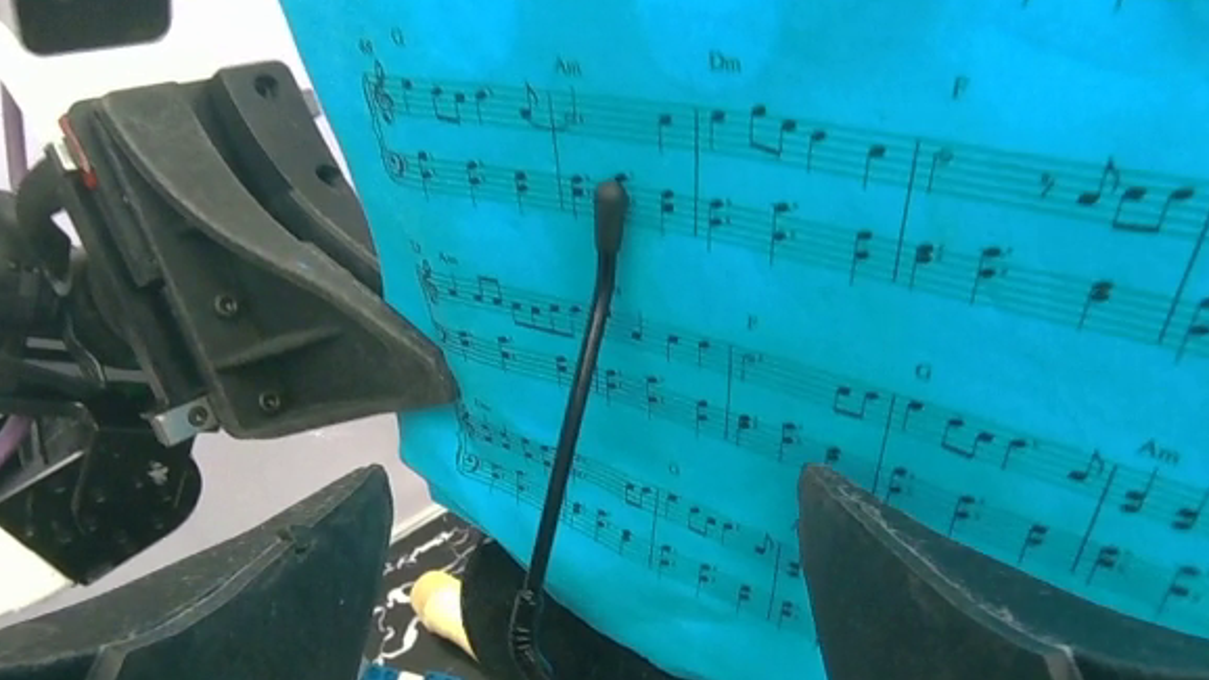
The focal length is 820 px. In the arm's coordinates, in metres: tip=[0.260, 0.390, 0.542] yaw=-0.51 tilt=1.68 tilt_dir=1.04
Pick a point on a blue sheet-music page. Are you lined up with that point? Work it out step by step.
Blue sheet-music page: pixel (929, 120)
Where the gripper would land if lowered straight down: (644, 661)
Offset right in the image ≈ 0.055 m
Offset up in the image ≈ 0.001 m
Image right, in the arm's axes = (cos(yaw), sin(yaw)) = (cos(-0.51), sin(-0.51)) = (0.873, -0.488)
Image up, in the arm's axes = (-sin(yaw), cos(yaw)) = (0.488, 0.873)
Move = offset right * image right + offset up * image up = 0.055 * (0.873, -0.488) + 0.001 * (0.488, 0.873) = (0.049, -0.026) m
New position = tip + move = (0.260, 0.390) + (0.049, -0.026) = (0.309, 0.364) m
Length of the move = sqrt(0.049^2 + (-0.026)^2) = 0.055 m
Lined up (within 0.02 m)? 0.055 >= 0.02, so no
